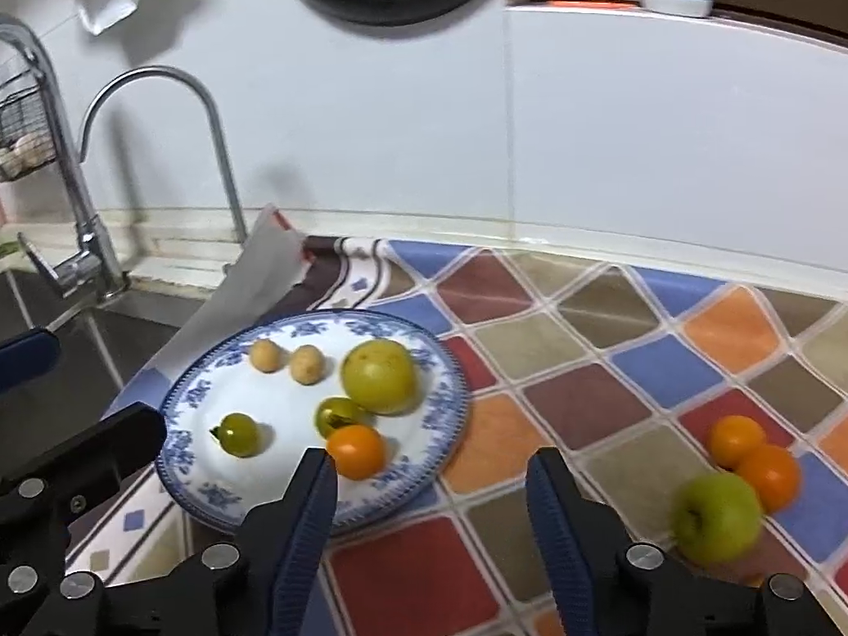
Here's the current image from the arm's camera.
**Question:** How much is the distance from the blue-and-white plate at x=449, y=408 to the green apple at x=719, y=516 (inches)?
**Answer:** ~7.0 in.

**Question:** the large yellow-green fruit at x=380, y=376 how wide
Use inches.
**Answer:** ~2.0 in.

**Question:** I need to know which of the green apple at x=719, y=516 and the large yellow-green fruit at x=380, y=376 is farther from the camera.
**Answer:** The large yellow-green fruit.

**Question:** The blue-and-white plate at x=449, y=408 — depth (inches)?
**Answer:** ~12.6 in.

